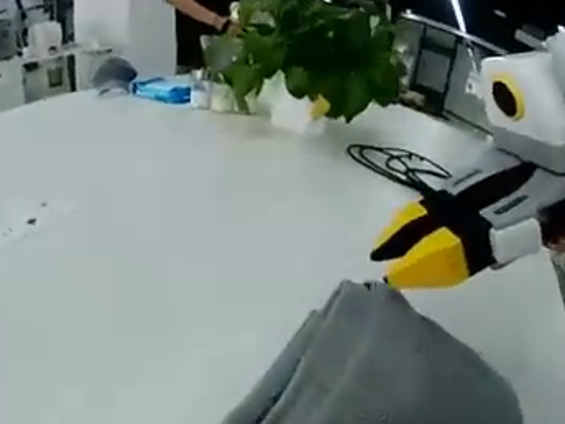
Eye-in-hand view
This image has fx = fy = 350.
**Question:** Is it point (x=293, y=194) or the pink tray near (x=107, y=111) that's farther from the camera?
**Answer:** I'd need a view that shows the pink tray, and this one doesn't.

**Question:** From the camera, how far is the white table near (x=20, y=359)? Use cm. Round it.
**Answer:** The range from the camera to the white table near (x=20, y=359) is 16 cm.

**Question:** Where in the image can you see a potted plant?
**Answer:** (x=316, y=46)

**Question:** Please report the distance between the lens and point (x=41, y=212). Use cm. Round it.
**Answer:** In this image, the depth of point (x=41, y=212) is roughly 30 cm.

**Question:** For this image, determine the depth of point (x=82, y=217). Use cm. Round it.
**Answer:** From the lens, point (x=82, y=217) is about 31 cm away.

